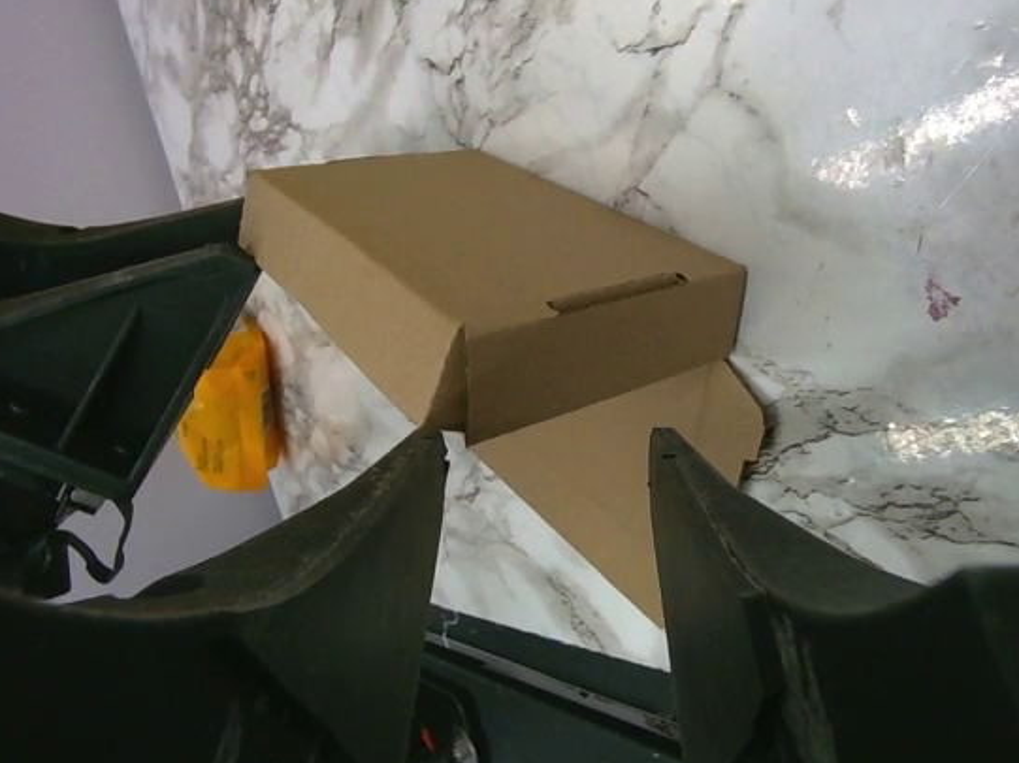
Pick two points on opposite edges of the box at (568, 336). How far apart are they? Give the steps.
Actual span ~ 15.1 cm
Opposite edges: (356, 161), (736, 475)
Span in pixels = sqrt((736 - 356)**2 + (475 - 161)**2) = 493 px
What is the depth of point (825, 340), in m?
0.176
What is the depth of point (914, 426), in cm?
16.4
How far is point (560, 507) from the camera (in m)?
0.291
